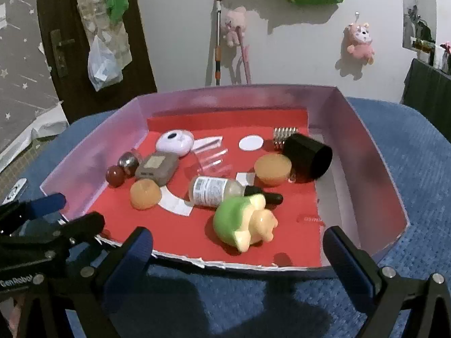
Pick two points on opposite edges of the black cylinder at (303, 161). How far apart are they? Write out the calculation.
Actual span ≈ 3.8 cm
Edges: (298, 174), (313, 139)
Apparent span = √((313 − 298)² + (174 − 139)²) = 38 px
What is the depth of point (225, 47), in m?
1.127
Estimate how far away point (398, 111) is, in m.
0.320
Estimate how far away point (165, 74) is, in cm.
136.4
